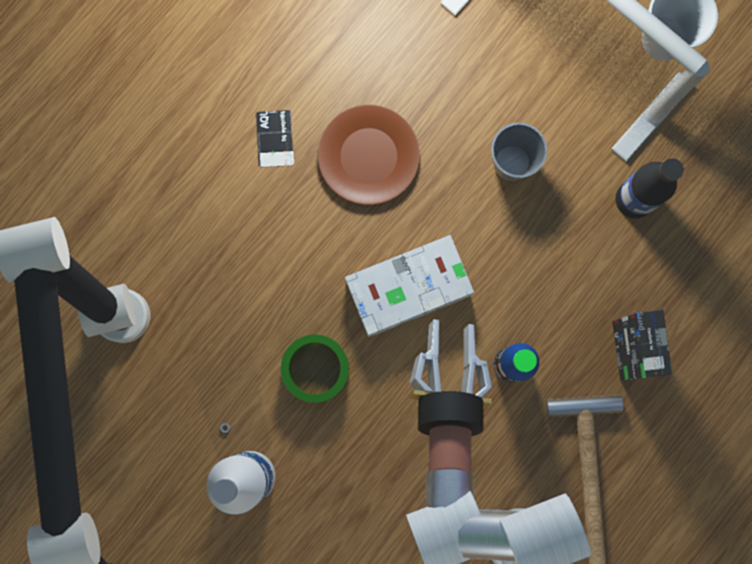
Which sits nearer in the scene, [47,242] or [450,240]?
[47,242]

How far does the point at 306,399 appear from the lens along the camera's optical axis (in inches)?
67.85

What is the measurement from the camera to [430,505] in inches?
55.65

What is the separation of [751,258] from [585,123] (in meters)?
0.325

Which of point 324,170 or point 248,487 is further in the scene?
point 324,170

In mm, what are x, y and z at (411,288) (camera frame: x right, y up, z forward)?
(52, -9, 1728)

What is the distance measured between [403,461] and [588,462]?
27.3 centimetres

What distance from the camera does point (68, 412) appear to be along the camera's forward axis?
1.361 m

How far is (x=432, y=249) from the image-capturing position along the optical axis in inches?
68.24

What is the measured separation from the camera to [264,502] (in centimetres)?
175.6

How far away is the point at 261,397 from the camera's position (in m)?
1.772

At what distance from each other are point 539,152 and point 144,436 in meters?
0.725

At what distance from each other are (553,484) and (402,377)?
0.901ft

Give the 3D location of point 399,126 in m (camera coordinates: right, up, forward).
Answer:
(0.037, 0.237, 1.800)

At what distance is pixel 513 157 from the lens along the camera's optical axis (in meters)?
1.805

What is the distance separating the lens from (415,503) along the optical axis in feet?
5.758
